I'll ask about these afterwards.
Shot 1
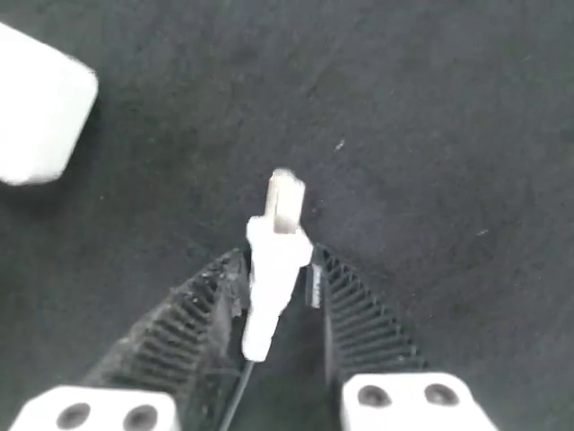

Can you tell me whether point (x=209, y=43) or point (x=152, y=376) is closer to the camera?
point (x=152, y=376)
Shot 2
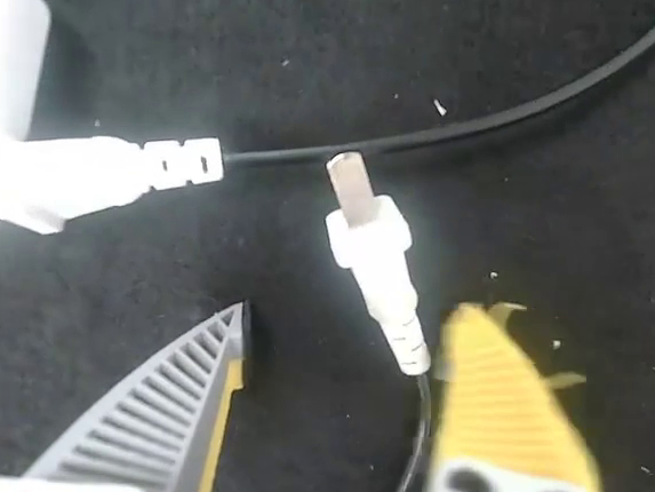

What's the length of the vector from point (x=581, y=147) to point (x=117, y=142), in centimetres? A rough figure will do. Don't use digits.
eleven centimetres
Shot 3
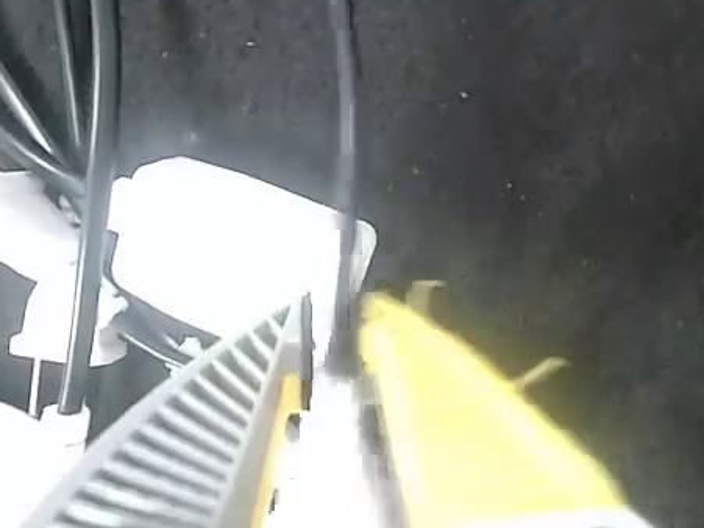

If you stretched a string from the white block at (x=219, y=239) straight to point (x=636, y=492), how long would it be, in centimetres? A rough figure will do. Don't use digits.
ten centimetres
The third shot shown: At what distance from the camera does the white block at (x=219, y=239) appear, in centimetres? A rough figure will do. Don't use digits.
sixteen centimetres
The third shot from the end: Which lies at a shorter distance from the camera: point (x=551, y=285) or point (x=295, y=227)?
point (x=295, y=227)
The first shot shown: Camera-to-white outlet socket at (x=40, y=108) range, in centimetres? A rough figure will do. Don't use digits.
nine centimetres
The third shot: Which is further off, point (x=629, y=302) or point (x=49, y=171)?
point (x=49, y=171)
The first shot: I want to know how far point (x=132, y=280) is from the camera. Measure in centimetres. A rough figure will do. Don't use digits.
twelve centimetres
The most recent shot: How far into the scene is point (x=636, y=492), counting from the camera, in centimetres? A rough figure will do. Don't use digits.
fifteen centimetres
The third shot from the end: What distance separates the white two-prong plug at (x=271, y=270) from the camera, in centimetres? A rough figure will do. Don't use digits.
ten centimetres
